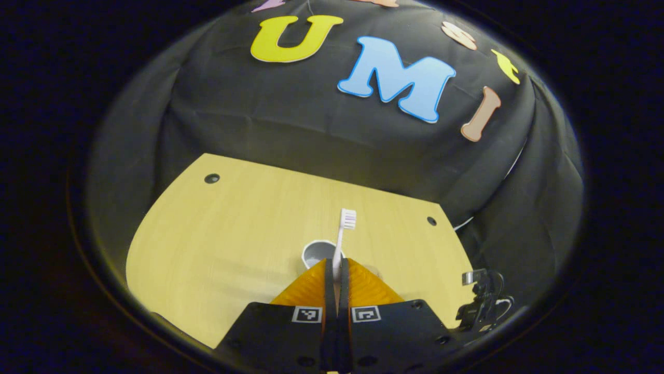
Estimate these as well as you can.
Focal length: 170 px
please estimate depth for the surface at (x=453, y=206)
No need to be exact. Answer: ~78 centimeters.
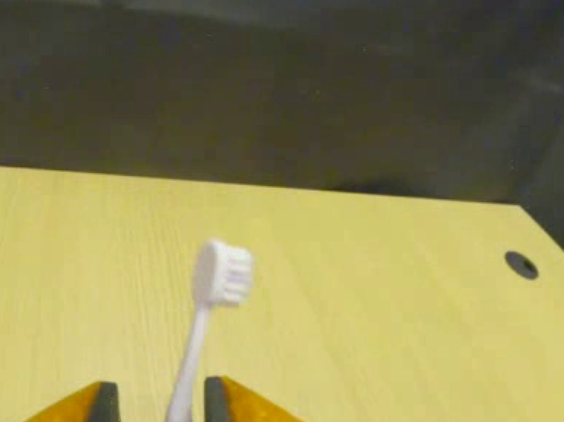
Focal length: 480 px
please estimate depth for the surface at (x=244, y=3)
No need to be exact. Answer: ~44 centimeters.
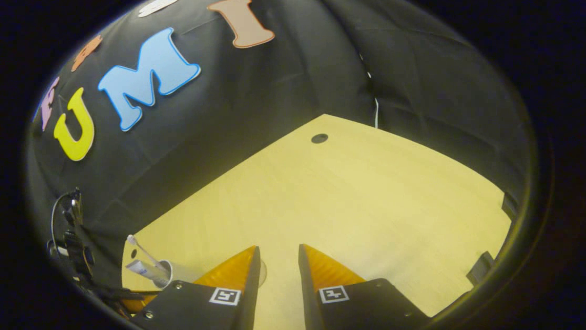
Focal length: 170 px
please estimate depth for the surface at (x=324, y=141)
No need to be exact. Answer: ~54 centimeters.
